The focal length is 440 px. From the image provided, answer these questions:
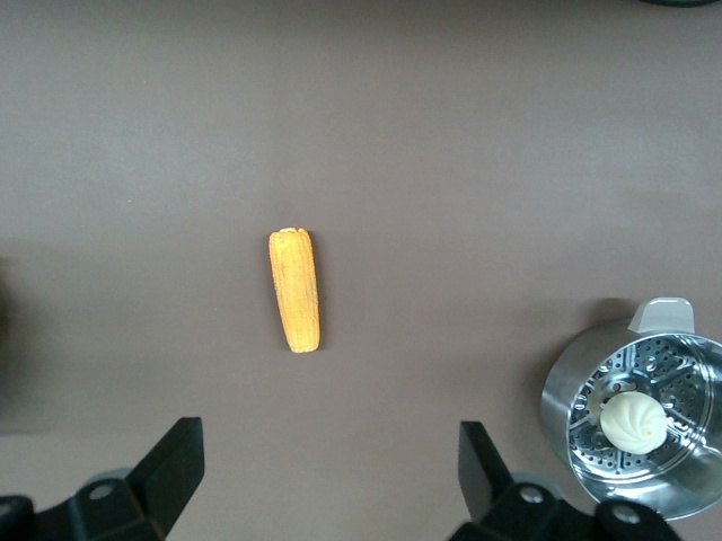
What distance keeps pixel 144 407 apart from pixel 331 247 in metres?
0.335

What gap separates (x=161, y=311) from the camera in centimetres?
57.0

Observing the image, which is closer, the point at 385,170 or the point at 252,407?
the point at 385,170

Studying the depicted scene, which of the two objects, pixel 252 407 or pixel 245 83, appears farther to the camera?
pixel 252 407

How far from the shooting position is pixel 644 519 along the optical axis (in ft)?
0.306

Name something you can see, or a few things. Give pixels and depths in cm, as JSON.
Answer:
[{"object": "perforated steel steamer", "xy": [632, 389], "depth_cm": 59.0}, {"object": "white bun", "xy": [634, 419], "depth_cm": 54.5}]

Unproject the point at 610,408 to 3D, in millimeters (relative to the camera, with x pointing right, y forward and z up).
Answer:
(324, 569, -179)

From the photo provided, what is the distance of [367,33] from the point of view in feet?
1.723

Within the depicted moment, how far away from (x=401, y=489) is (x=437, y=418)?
11.6cm

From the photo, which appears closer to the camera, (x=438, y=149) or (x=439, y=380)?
(x=438, y=149)

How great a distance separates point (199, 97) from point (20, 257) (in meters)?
0.311

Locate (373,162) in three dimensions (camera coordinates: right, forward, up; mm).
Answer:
(13, 547, 137)

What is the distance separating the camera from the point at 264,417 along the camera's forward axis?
1.942 ft

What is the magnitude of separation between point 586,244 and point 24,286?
73.3 centimetres

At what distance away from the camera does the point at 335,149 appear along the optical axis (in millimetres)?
544

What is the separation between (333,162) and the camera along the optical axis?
54.6cm

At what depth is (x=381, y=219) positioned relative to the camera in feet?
1.826

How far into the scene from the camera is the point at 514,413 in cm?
59.5
